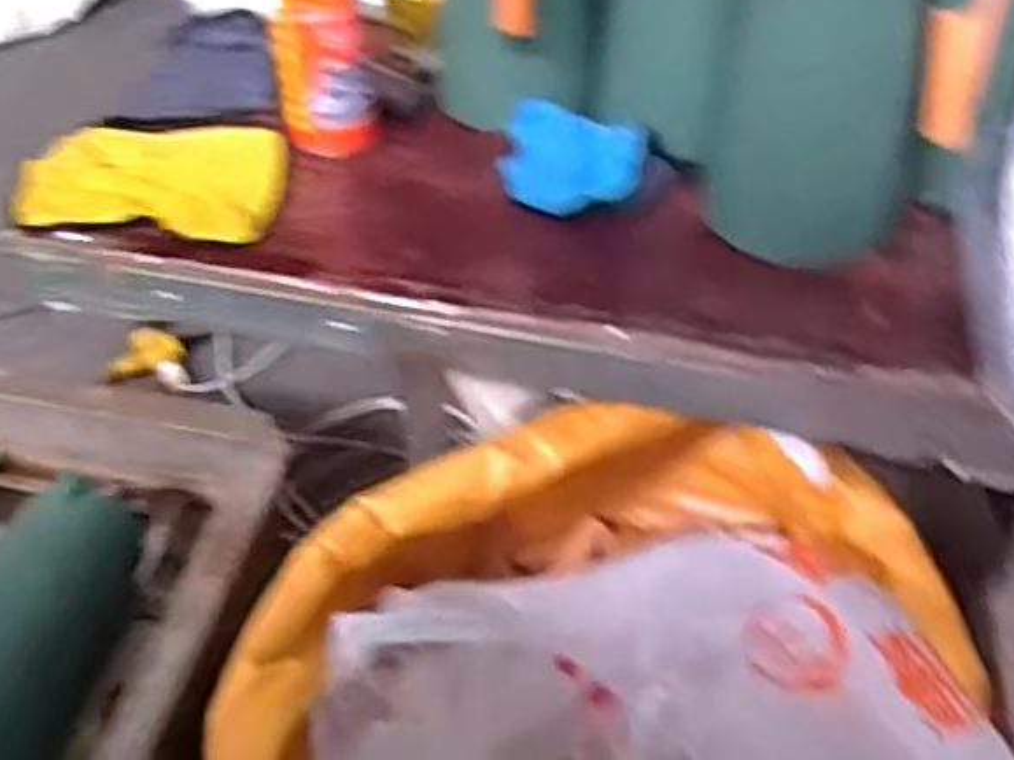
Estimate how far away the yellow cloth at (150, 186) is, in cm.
86.5
